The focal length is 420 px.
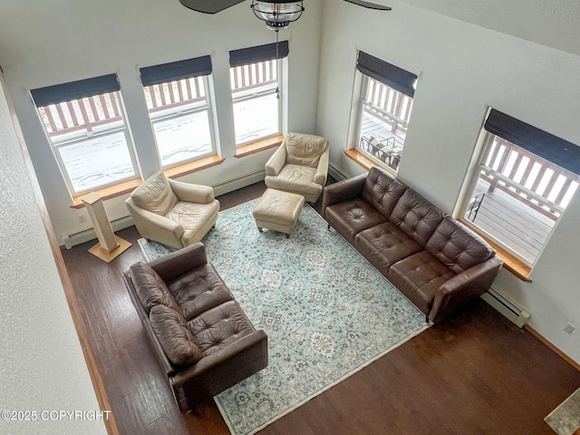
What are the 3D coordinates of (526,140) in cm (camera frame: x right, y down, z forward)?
(217, -71, 385)

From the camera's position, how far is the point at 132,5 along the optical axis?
446 cm

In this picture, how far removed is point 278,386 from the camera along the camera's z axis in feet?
13.2

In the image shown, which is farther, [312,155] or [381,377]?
[312,155]

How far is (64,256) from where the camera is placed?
17.6 feet

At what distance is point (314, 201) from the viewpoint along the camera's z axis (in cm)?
606

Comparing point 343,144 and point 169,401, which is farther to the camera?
point 343,144

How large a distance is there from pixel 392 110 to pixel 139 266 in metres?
3.72

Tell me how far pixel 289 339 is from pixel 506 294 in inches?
96.7

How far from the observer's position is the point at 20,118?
4418 millimetres

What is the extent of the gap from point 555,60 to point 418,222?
2.21m

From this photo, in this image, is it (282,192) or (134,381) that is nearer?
(134,381)

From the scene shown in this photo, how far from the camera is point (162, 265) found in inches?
170

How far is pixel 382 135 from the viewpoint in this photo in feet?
19.6

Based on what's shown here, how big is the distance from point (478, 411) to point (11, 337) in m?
4.23

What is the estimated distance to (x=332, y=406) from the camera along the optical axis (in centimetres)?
391

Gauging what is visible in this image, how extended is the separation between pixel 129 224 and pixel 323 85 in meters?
3.43

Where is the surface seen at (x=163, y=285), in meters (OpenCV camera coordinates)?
(-1.24, 0.66, 4.13)

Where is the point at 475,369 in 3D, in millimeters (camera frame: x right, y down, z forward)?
(1856, 1520, 4219)

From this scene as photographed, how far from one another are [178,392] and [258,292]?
5.36ft

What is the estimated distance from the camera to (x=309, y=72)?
242 inches

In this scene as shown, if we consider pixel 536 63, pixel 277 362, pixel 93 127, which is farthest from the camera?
pixel 93 127

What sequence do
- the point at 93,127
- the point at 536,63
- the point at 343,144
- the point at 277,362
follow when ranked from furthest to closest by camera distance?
1. the point at 343,144
2. the point at 93,127
3. the point at 277,362
4. the point at 536,63
